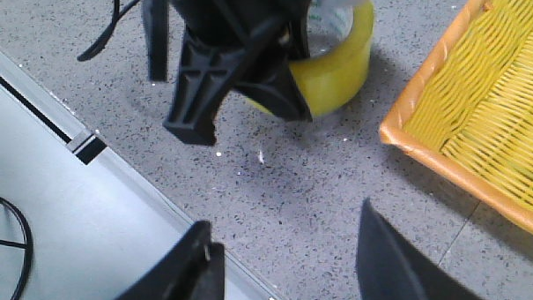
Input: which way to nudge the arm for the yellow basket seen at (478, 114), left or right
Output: Right, I think.
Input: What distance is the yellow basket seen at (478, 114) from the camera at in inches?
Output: 13.2 inches, roughly.
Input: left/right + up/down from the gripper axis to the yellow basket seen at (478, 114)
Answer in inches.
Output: It's 5.9 inches right and 1.4 inches down.
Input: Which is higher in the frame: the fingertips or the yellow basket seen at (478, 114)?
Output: The yellow basket seen at (478, 114) is higher in the frame.
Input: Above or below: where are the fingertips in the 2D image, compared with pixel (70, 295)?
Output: In the 2D image, the fingertips are above pixel (70, 295).
